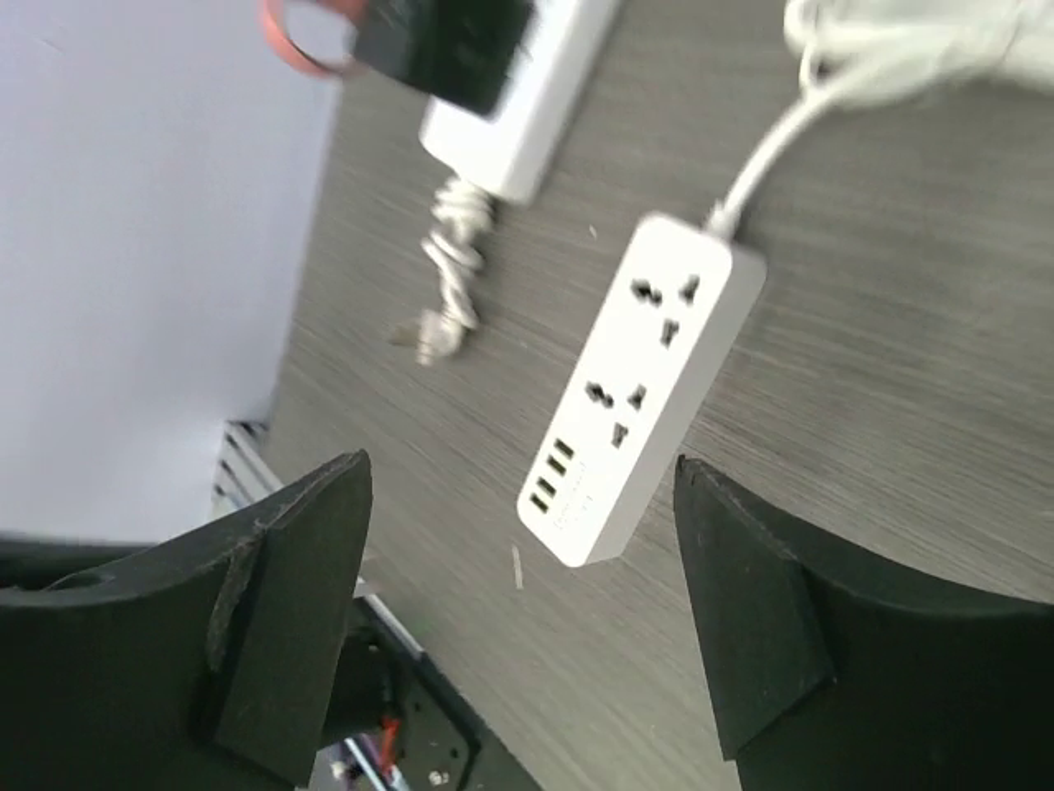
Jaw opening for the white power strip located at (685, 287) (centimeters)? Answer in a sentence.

The real-world width of the white power strip located at (685, 287) is close to 5.5 cm.

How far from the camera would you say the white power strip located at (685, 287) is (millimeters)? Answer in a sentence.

The z-distance from the camera to the white power strip located at (685, 287) is 256 mm.

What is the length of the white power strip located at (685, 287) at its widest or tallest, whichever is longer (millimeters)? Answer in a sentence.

The estimated length of the white power strip located at (685, 287) is 157 mm.

